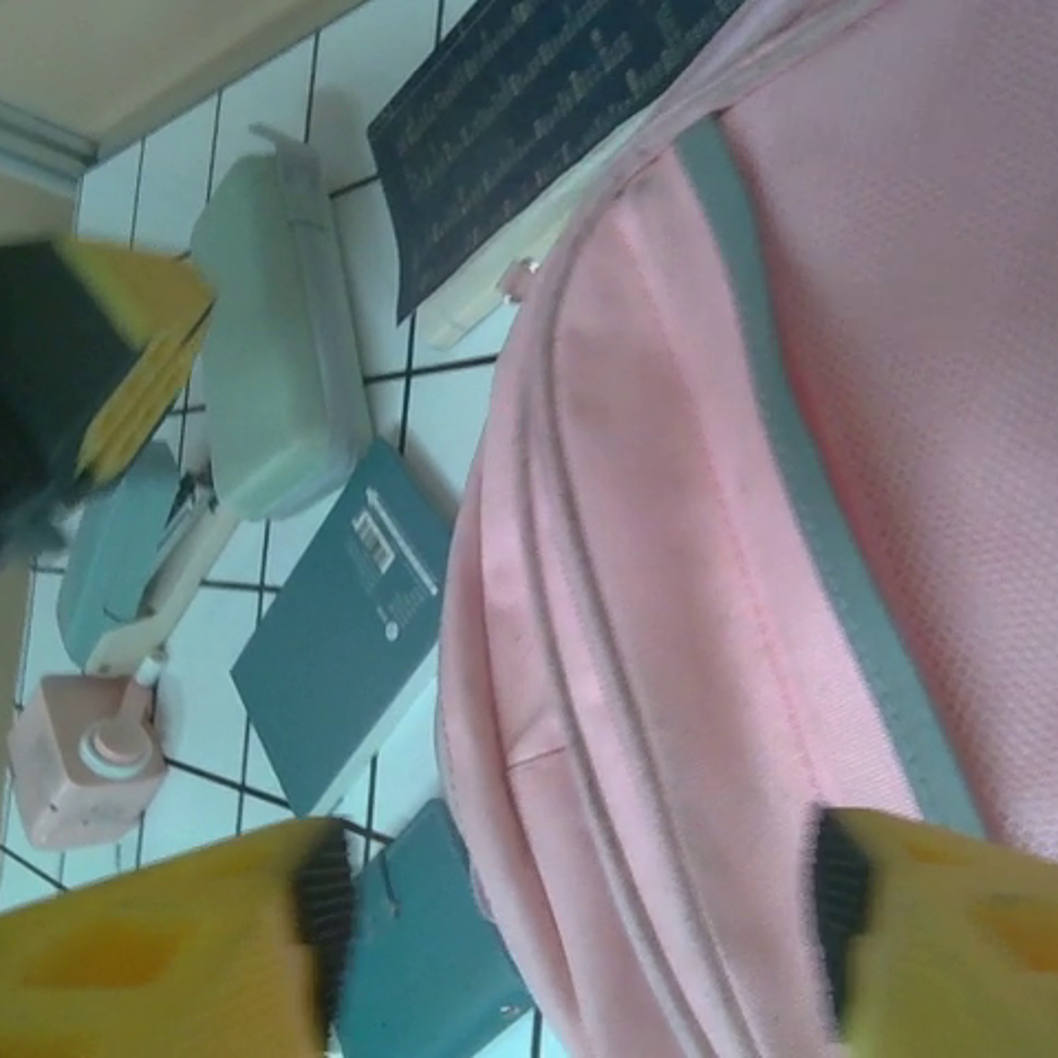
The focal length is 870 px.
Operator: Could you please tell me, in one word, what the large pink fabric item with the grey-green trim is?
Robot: Bag
Operator: Say how far the small pink bottle at (76, 761) is from the pale green pencil case at (274, 333).
Robot: roughly 25 centimeters
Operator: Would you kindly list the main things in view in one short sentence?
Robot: A pink bag, several books or notebooks, a pale green case, a teal item and a pink pump bottle are on a white tiled floor, with yellow and black gripper parts at the edges.
Operator: Could you tell me whether the small pink bottle at (76, 761) would fit into a gap 15 centimeters wide? Reply YES or NO.
Robot: YES
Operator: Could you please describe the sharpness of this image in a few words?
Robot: Rather soft and slightly blurry.
